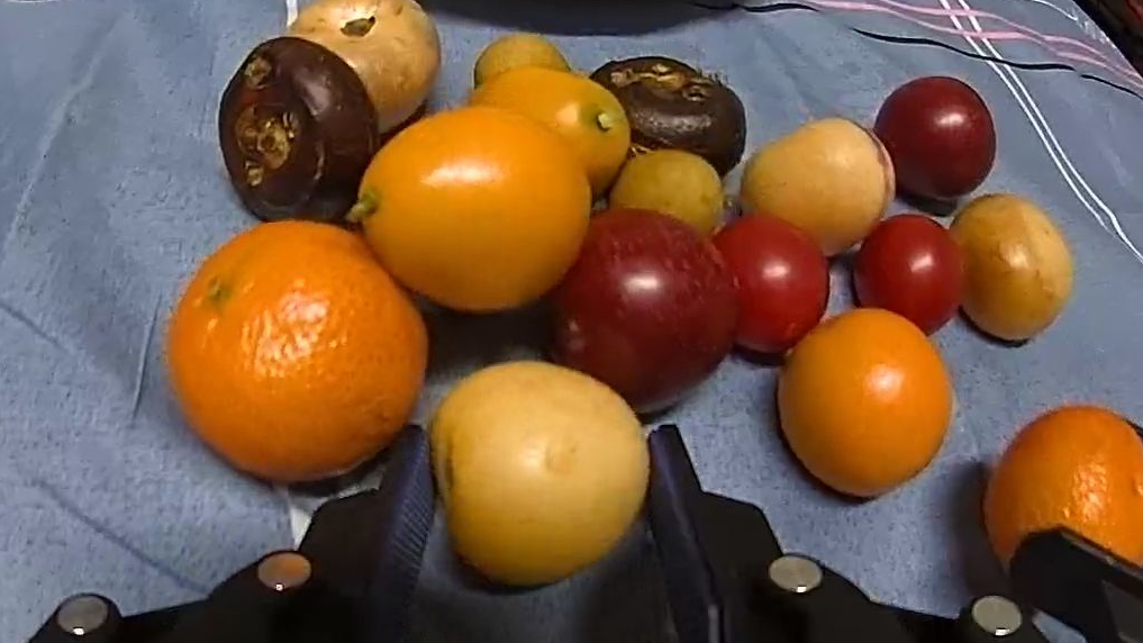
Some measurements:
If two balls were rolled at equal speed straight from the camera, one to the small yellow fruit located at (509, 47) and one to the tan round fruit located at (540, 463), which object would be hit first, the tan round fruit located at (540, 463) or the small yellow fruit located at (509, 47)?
the tan round fruit
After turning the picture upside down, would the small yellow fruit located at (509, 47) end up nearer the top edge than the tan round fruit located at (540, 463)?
no
